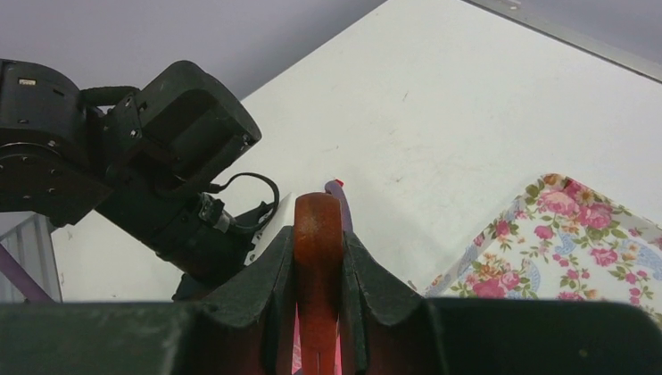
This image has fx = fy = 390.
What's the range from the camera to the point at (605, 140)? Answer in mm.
405 mm
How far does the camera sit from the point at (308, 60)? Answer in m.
0.614 m
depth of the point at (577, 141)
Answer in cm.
41.3 cm
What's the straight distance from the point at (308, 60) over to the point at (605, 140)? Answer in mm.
413 mm
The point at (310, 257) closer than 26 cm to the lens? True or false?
true
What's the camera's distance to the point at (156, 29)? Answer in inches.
20.2 in
